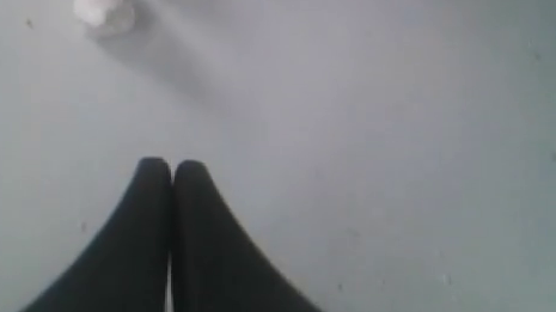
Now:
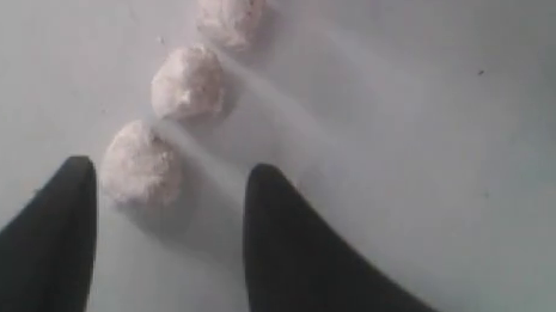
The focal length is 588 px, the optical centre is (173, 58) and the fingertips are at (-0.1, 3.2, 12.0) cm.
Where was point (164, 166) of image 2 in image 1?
[120, 2]
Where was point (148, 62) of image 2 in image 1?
out of view
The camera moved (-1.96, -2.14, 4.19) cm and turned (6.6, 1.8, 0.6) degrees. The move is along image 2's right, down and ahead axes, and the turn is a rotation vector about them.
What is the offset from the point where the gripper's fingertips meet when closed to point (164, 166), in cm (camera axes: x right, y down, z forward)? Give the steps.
In image 1: (120, 2)
Lens distortion: small
Corrected for the turn = (120, 2) rotated by (-6.6, -1.8, -0.6) degrees = (101, 70)
Parallax in y = 70 − 166 = -96 px
Pixels from centre = 70 − 58 = 12 px
Depth = (focal length × move down − pixels from centre × move ahead) / parallax = (588 × (-2.14) − 12 × 4.19) / (-96) = (-1258.32 − 50.28) / (-96) = -1308.6 / (-96) = 13.6 cm
Right of the camera = (x − centre x) × depth / focal length = (164 − 173) × 13.6 / 588 = -0.2 cm
Down from the camera = (y − centre y) × depth / focal length = (166 − 58) × 13.6 / 588 = 2.5 cm
From the fingertips = (right, down, depth) − fingertips = (-0.2, 2.5, 13.6) − (-0.1, 3.2, 12.0) = (-0.1, -0.7, 1.6) cm
Between the fingers? no
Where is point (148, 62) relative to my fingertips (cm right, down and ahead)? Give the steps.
In image 1: out of view, so can't triangulate
Depth by eye ≈ 14.4 cm
Right of the camera = (x − centre x) × depth / focal length = (148 − 173) × 14.4 / 588 = -0.6 cm
Down from the camera = (y − centre y) × depth / focal length = (62 − 58) × 14.4 / 588 = 0.1 cm
From the fingertips = (right, down, depth) − fingertips = (-0.6, 0.1, 14.4) − (-0.1, 3.2, 12.0) = (-0.5, -3.1, 2.4) cm
Between the fingers? no
